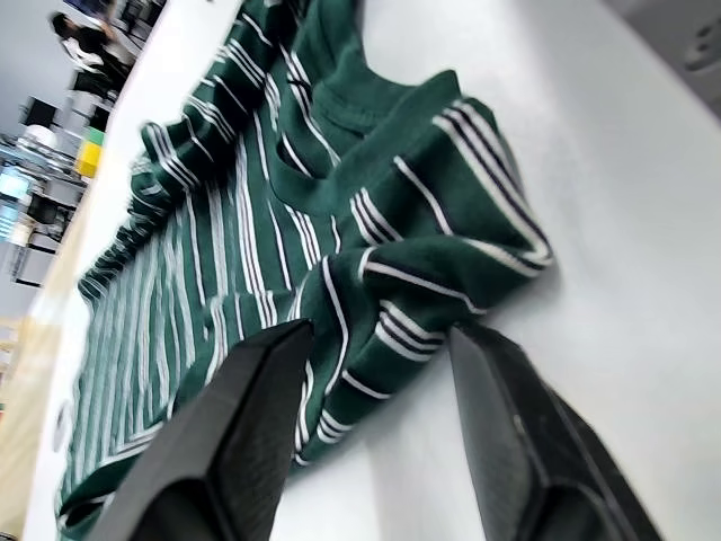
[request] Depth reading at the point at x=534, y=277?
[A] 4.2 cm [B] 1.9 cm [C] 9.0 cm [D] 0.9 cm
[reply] [C]
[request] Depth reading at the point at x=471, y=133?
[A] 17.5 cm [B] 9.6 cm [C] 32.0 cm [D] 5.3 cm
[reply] [B]
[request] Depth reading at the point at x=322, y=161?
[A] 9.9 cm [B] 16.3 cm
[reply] [B]
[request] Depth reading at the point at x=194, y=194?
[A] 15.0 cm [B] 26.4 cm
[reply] [B]
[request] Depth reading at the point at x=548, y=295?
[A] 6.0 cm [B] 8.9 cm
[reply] [B]
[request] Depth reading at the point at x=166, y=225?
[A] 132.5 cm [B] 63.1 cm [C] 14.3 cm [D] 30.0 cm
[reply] [D]
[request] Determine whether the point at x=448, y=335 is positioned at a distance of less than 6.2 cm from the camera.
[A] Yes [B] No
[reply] [B]
